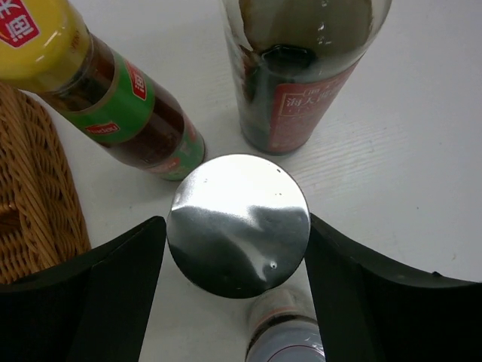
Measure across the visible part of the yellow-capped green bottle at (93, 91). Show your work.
Physical size ≈ 3.4 cm
Edge pixels: (72, 123), (118, 54)
Size in pixels = √((118 − 72)² + (123 − 54)²) = 83 px
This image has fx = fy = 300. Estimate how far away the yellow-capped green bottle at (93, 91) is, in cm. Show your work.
Depth = focal length × physical size / size in pixels = 300 × 3.4 / 83 = 12.3 cm
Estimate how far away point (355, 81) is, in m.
0.274
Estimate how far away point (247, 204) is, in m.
0.109
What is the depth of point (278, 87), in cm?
12.7
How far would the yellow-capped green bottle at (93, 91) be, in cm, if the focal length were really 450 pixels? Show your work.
Depth = focal length × physical size / size in pixels = 450 × 3.4 / 83 = 18.4 cm
